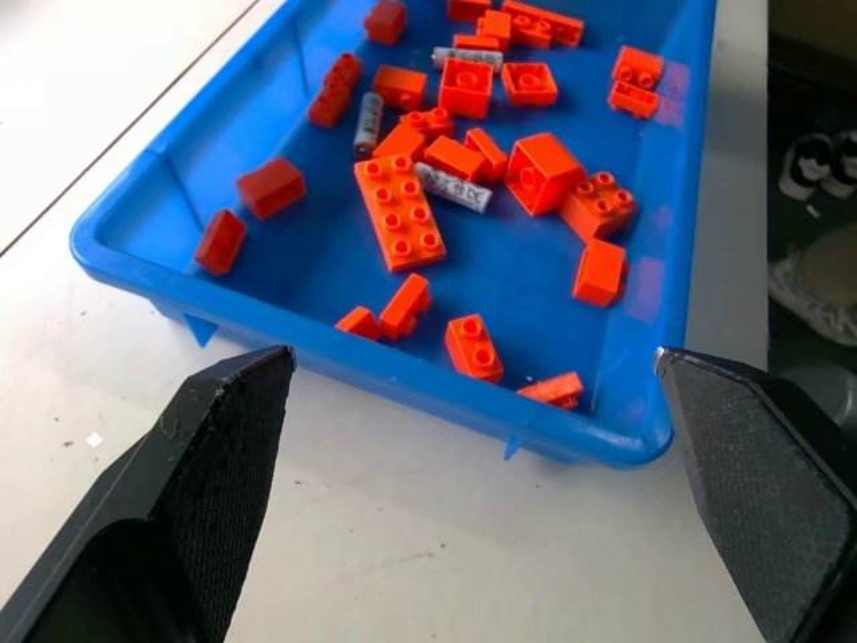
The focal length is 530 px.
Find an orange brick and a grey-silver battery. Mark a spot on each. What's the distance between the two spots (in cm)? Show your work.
Orange brick: pixel (399, 213), depth: about 26.2 cm
Grey-silver battery: pixel (435, 181), depth: about 28.0 cm
Offset in the image plane: about 2.8 cm
Depth offset = 28.0 - 26.2 = 1.8 cm
Total distance = sqrt(offset in the image plane^2 + depth offset^2) = sqrt(2.8^2 + 1.8^2) = 3.3 cm
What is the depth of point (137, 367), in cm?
23.1
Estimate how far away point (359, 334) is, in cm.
23.0
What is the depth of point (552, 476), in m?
0.223
